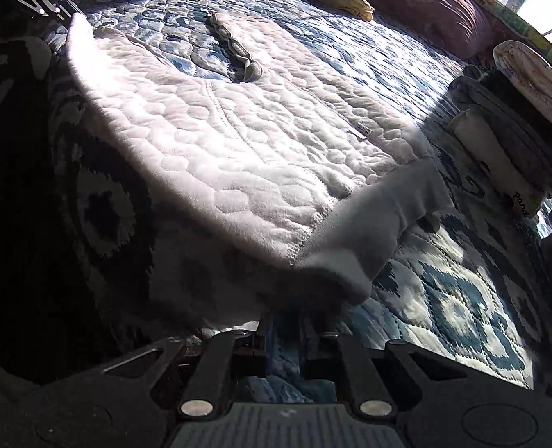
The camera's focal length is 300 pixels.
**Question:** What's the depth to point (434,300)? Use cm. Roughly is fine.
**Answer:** ~22cm

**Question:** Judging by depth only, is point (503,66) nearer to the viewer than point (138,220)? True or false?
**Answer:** false

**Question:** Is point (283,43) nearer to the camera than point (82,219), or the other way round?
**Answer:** point (82,219)

